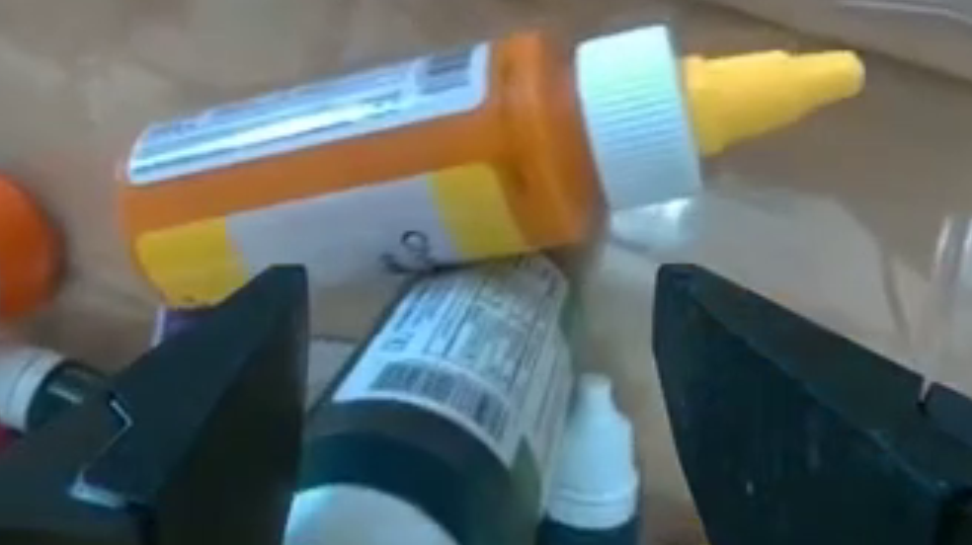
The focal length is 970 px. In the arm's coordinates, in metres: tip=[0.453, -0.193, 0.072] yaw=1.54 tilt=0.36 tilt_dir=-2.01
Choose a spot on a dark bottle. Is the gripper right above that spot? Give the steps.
Dark bottle: at (431, 425)
Going straight down, the gripper lands at: (565, 225)
Offset right in the image ≈ -0.010 m
Offset up in the image ≈ -0.018 m
Image right, in the arm's axes = (cos(yaw), sin(yaw)) = (cos(1.54), sin(1.54)) = (0.031, 1.000)
Image up, in the arm's axes = (-sin(yaw), cos(yaw)) = (-1.000, 0.031)
Move = offset right · image right + offset up · image up = -0.010 · (0.031, 1.000) + (-0.018) · (-1.000, 0.031) = (0.018, -0.011) m
New position = tip + move = (0.453, -0.193) + (0.018, -0.011) = (0.471, -0.204) m
Length of the move = √(0.018² + (-0.011)²) = 0.021 m
Lined up (within 0.02 m)? 0.021 ≥ 0.02, so no
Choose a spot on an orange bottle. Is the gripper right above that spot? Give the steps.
Orange bottle: at (386, 173)
Going straight down, the gripper lands at: (565, 225)
Offset right in the image ≈ -0.027 m
Offset up in the image ≈ 0.006 m
Image right, in the arm's axes = (cos(yaw), sin(yaw)) = (cos(1.54), sin(1.54)) = (0.031, 1.000)
Image up, in the arm's axes = (-sin(yaw), cos(yaw)) = (-1.000, 0.031)
Move = offset right · image right + offset up · image up = -0.027 · (0.031, 1.000) + 0.006 · (-1.000, 0.031) = (-0.007, -0.027) m
New position = tip + move = (0.453, -0.193) + (-0.007, -0.027) = (0.446, -0.220) m
Length of the move = √((-0.007)² + (-0.027)²) = 0.028 m
Lined up (within 0.02 m)? 0.028 ≥ 0.02, so no
